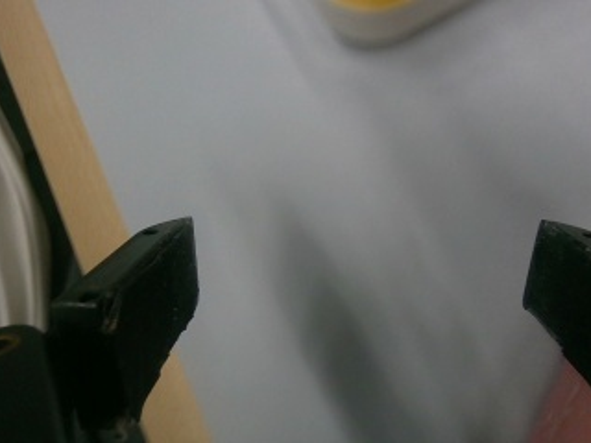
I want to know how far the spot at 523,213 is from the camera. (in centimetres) ~13.6 cm.
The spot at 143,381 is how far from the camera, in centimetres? ~7.1 cm.
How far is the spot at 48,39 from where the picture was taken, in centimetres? ~18.0 cm.
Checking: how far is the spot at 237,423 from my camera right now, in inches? ~5.6 in.
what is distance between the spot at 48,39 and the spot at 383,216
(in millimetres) ~162 mm.
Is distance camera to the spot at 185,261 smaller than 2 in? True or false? False.
